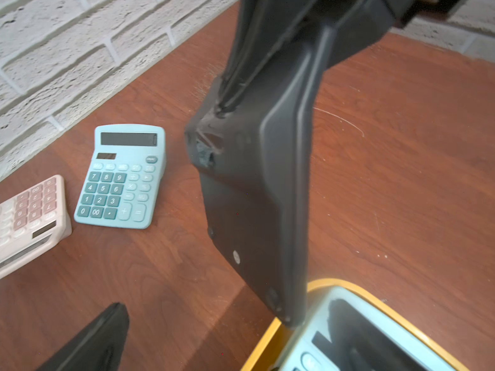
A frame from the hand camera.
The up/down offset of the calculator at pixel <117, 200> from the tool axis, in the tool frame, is 2.5 inches down.
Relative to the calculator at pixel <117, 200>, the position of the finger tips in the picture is lower.
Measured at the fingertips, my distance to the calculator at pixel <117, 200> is 10.3 inches.
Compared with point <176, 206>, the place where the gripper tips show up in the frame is lower.
